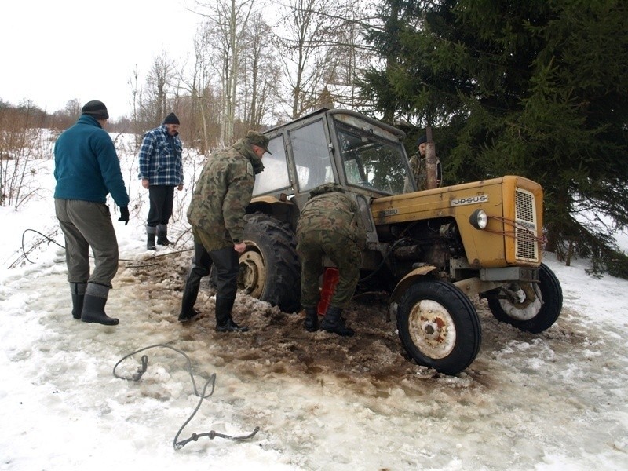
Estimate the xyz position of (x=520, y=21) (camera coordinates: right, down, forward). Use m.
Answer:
(3.30, -3.42, 6.87)

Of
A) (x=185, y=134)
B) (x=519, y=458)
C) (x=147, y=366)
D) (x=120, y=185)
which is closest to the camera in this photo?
(x=519, y=458)

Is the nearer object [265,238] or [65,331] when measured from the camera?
[65,331]

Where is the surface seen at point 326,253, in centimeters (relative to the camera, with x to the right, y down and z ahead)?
(11, 16, 371)

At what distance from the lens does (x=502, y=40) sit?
268 inches

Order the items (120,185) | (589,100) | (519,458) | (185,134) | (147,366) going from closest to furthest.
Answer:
(519,458) < (147,366) < (120,185) < (589,100) < (185,134)

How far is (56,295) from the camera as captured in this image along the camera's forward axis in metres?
4.07

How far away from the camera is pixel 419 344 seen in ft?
10.9

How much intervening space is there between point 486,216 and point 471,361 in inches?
44.6

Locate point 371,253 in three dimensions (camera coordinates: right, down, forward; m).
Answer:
(0.57, 0.17, 4.23)

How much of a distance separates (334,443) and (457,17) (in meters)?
7.83

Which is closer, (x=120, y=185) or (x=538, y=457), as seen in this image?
(x=538, y=457)

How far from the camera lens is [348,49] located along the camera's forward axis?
41.3 ft

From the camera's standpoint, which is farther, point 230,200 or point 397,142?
point 397,142

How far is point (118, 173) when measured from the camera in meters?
3.51

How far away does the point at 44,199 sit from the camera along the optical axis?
362 inches

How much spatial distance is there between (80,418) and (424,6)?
9.16 meters

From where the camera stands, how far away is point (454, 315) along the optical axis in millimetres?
3131

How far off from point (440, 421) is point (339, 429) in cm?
65

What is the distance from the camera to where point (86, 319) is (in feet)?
11.4

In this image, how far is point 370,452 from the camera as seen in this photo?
218cm

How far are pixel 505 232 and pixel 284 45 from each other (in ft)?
39.7

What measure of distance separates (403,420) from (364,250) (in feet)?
6.25
